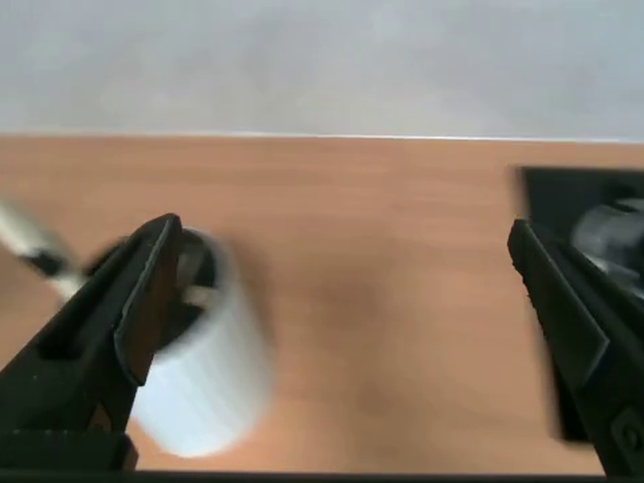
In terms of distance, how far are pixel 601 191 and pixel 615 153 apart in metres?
0.109

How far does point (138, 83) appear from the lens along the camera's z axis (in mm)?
813

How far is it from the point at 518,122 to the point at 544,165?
0.282 feet

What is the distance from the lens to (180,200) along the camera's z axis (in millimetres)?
800

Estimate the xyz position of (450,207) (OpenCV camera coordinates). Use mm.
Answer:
(209, -56, 716)

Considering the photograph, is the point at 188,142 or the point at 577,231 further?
the point at 188,142

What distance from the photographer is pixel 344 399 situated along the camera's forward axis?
509mm

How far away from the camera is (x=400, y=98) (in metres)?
0.752

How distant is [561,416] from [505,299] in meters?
0.157

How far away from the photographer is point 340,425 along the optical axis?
1.600 ft

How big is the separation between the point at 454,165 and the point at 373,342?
384 millimetres

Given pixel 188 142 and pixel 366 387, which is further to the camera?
pixel 188 142

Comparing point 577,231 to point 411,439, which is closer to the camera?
point 411,439

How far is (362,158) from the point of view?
0.810 metres

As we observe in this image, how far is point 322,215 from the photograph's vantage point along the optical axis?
72.8 centimetres

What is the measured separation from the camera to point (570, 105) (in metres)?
0.717

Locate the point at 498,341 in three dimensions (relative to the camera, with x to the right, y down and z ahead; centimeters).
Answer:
(21.8, 12.4, 54.1)

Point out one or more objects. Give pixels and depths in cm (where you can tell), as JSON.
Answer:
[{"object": "holder", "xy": [191, 356], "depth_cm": 35.8}, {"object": "upright handle", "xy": [16, 231]}]
